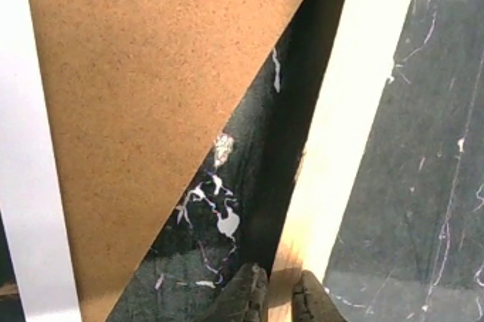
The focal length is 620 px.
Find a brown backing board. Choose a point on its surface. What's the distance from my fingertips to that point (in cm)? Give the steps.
Where the fingertips would meet: at (277, 277), depth ≈ 14.9 cm
Brown backing board: at (162, 10), depth ≈ 12.2 cm
Ahead = object depth - fingertip depth = 12.2 - 14.9 = -2.7 cm
Right of the fingertips ≈ -2.2 cm
Down from the fingertips ≈ -5.6 cm
Straight-line distance = √(ahead² + right² + down²) = √((-2.7)² + (-2.2)² + (-5.6)²) = 6.6 cm
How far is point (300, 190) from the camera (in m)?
0.147
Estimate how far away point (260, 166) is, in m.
0.154
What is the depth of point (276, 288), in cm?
15.2
